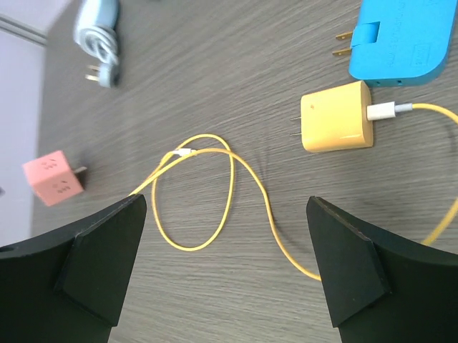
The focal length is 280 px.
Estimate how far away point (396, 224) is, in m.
0.179
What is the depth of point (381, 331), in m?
0.080
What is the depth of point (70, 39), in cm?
60.9
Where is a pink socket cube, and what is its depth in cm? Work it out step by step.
Location: (50, 175)
Opposite edges: (41, 157), (63, 200)
Size in pixels = √((63 - 41)² + (200 - 157)²) = 48 px
Actual size ≈ 7.9 cm
Depth = focal length · actual size / size in pixels = 280 · 7.9 / 48 = 46.1 cm
